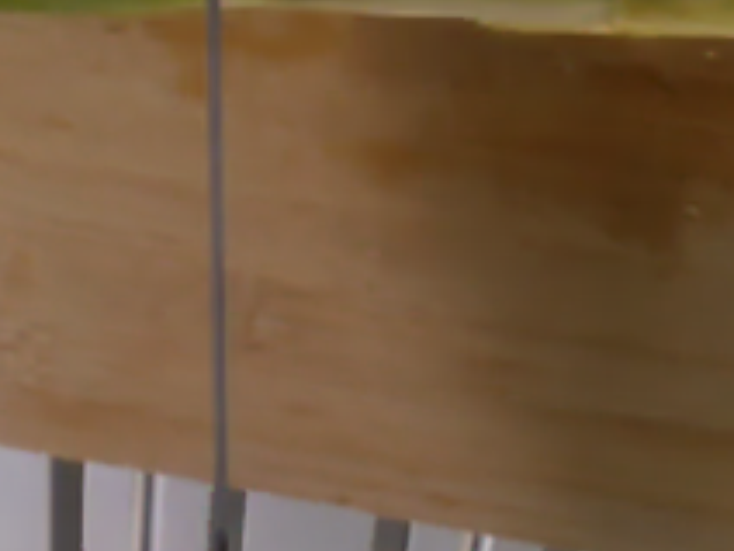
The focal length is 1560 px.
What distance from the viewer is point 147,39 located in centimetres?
29.9

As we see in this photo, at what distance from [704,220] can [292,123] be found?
8.3 cm

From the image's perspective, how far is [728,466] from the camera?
1.126 feet

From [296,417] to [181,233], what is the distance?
0.171 ft

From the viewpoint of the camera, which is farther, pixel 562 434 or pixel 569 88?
pixel 562 434

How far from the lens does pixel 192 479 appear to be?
1.172 feet

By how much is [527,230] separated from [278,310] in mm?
55

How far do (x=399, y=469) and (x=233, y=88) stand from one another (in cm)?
9.9

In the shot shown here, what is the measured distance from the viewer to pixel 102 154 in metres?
0.31

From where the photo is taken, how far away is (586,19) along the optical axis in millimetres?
276

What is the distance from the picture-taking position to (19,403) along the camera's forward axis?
348 millimetres

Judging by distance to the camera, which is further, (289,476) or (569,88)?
(289,476)

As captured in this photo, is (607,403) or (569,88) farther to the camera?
(607,403)

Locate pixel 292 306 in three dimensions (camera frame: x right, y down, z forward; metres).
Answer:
(-0.016, 0.007, 0.330)

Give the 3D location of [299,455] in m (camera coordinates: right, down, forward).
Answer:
(-0.015, 0.040, 0.352)

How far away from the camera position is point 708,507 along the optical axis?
1.149 feet

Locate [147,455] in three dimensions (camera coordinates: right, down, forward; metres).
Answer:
(-0.050, 0.041, 0.354)

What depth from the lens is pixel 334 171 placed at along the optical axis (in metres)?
0.31

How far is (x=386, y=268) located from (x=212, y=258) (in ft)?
0.12

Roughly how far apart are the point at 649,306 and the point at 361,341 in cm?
6.0

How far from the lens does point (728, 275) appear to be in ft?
1.04
